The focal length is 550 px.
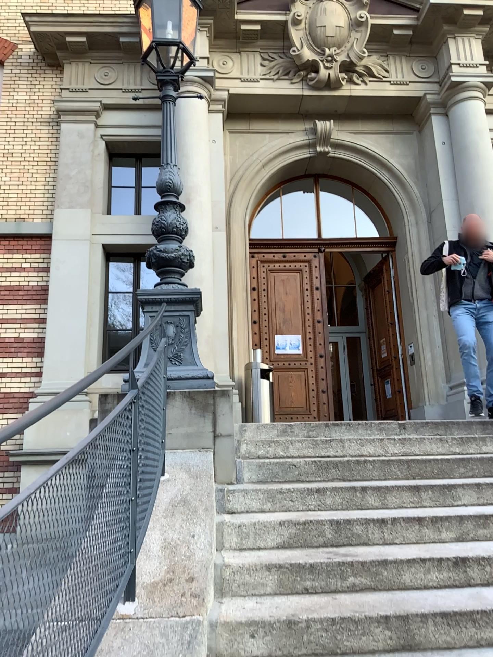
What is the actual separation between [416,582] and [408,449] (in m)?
1.41

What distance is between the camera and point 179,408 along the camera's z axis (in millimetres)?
3516

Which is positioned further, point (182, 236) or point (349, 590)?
point (182, 236)

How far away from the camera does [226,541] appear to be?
2650mm

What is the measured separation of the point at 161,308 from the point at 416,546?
7.35 ft

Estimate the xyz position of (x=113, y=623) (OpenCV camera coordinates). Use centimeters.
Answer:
(-45, 104, 187)

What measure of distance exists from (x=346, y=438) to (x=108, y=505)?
2331mm

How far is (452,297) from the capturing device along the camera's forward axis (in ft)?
15.6

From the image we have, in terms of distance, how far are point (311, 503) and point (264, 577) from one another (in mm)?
711

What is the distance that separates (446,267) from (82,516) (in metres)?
4.03

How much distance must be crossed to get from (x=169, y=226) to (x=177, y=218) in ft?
0.31

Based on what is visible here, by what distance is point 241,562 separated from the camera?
8.11ft

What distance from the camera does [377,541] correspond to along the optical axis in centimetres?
268

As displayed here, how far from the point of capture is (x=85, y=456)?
1703mm

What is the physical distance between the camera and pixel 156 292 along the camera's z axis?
3.94 metres

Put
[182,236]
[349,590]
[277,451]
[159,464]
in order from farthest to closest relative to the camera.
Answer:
[182,236]
[277,451]
[159,464]
[349,590]

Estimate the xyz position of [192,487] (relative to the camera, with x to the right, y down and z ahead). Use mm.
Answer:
(-290, 911, 2988)

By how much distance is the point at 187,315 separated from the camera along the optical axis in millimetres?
3945

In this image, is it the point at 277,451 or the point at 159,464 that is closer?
the point at 159,464

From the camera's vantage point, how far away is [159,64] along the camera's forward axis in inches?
181

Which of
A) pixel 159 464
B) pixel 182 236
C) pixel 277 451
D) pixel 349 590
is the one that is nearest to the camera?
pixel 349 590

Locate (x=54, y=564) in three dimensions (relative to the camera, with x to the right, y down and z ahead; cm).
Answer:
(-51, 65, 146)
